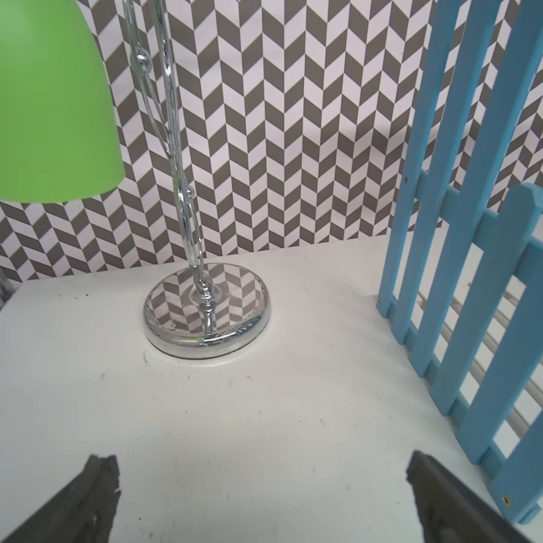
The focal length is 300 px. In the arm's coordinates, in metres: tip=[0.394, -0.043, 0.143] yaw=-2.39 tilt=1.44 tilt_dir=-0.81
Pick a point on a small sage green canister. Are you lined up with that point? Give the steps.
Small sage green canister: at (8, 55)
Going straight down, the gripper lands: below the picture
Offset right in the picture ≈ -0.097 m
Offset up in the picture ≈ 0.110 m
Picture right, in the arm's axes = (cos(yaw), sin(yaw)) = (cos(-2.39), sin(-2.39)) = (-0.731, -0.683)
Picture up, in the arm's axes = (-sin(yaw), cos(yaw)) = (0.683, -0.731)
Move = offset right × picture right + offset up × picture up = -0.097 × (-0.731, -0.683) + 0.110 × (0.683, -0.731) = (0.146, -0.014) m
Target = tip + move = (0.394, -0.043) + (0.146, -0.014) = (0.540, -0.057) m
Distance to move = √(0.146² + (-0.014)²) = 0.147 m
Lined up (within 0.02 m)? 0.147 ≥ 0.02, so no
